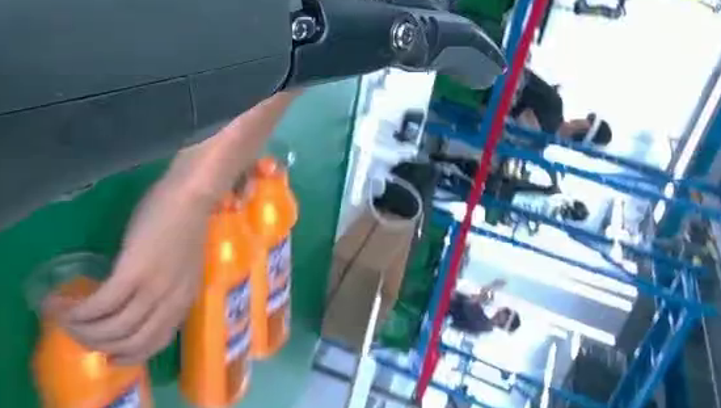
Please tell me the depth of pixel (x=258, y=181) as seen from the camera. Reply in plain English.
Close to 59.1 cm.
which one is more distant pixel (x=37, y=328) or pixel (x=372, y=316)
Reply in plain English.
Pixel (x=372, y=316) is the more distant one.
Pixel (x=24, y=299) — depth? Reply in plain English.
About 38.7 cm from the camera.
